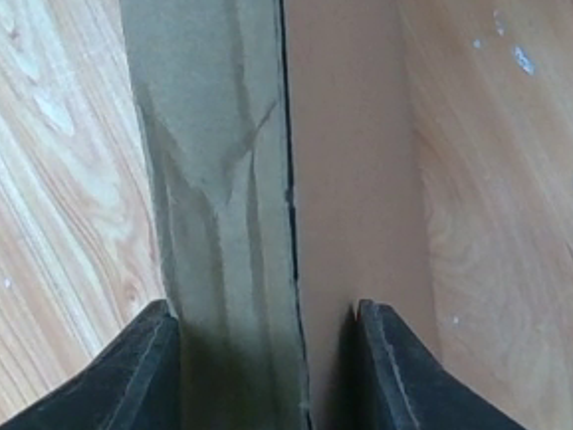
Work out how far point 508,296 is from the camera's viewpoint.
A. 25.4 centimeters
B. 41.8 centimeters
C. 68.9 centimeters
A
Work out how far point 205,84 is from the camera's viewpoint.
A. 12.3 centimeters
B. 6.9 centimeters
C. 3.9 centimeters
A
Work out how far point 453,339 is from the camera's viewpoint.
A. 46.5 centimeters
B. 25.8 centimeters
B
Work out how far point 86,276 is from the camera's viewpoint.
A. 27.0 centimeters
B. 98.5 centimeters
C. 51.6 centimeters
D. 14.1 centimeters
A
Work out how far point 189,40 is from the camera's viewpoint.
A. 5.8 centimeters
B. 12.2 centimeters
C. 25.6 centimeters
B
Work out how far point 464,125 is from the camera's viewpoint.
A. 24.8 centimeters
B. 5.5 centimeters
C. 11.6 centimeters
A
